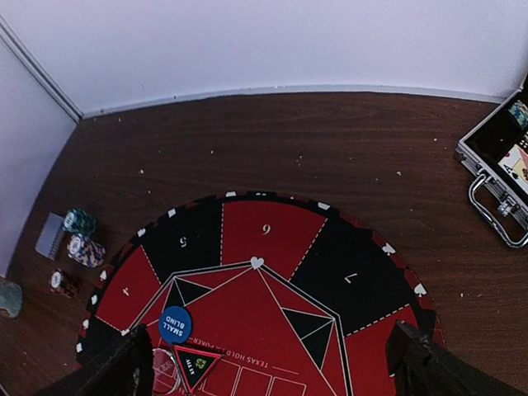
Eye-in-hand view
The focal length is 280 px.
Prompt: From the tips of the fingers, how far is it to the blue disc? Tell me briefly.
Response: Estimated at 26.3 cm.

